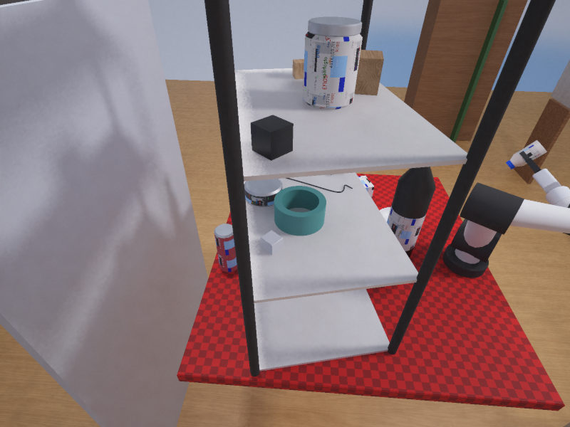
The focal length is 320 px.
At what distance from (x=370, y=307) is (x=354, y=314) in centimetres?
4.7

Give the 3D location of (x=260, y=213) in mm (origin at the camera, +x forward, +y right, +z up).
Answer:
(681, -52, -1)

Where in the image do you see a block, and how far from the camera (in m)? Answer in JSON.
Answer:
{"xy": [369, 72], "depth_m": 0.556}

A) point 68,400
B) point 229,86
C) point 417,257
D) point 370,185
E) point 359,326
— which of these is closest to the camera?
point 229,86

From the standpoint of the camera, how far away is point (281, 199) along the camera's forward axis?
2.101ft

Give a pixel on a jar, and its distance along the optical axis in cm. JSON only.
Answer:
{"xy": [331, 61], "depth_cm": 47.2}

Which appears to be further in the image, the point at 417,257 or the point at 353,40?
the point at 417,257

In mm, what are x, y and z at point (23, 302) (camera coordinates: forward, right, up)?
(574, -467, -160)

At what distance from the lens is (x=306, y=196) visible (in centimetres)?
67.5

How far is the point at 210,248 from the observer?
7.297 feet

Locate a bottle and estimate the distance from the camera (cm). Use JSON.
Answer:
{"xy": [530, 152], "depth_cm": 102.6}

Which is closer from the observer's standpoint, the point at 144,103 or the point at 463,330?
the point at 463,330

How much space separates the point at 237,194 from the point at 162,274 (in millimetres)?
918

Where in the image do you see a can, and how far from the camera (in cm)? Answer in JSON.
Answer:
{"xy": [262, 191], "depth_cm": 68.3}

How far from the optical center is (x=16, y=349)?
164.6cm

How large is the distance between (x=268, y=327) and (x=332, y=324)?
0.484ft

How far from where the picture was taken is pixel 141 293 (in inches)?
39.73

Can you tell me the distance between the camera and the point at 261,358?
675mm

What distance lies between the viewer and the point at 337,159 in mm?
396

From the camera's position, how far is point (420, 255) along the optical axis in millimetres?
920

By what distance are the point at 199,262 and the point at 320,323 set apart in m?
0.982
